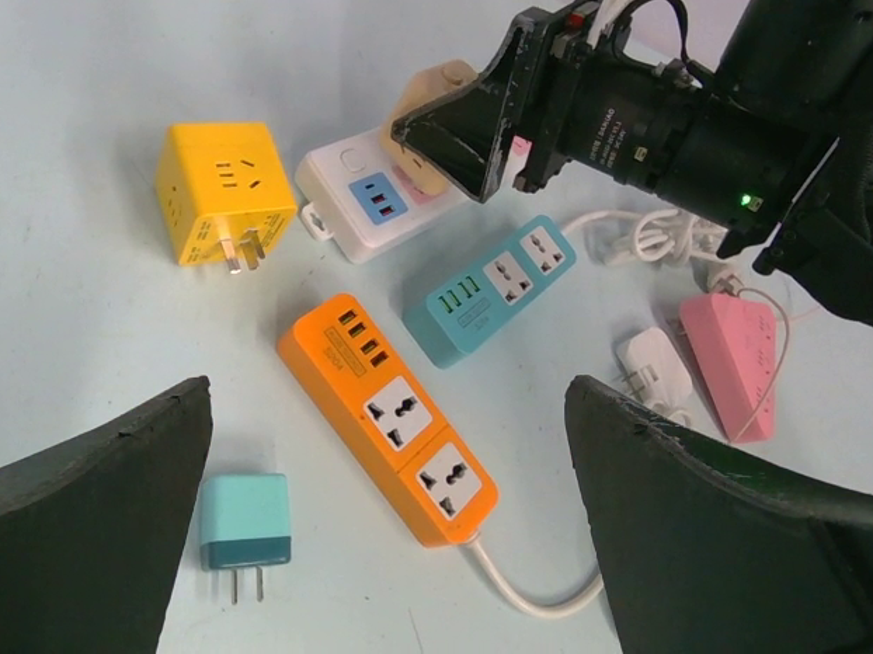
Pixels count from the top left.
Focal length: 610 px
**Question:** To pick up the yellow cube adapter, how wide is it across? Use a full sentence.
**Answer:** A grasp on the yellow cube adapter requires a jaw opening of about 80 millimetres.

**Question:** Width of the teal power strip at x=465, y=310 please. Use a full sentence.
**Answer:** From the image, the width of the teal power strip at x=465, y=310 is estimated at 47 millimetres.

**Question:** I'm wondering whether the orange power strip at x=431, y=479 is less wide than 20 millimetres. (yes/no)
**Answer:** no

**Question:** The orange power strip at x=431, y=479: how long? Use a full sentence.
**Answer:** The actual length of the orange power strip at x=431, y=479 is close to 160 millimetres.

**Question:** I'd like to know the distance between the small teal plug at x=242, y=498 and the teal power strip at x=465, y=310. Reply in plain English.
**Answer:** Straight-line distance, the small teal plug at x=242, y=498 to the teal power strip at x=465, y=310: 190 millimetres.

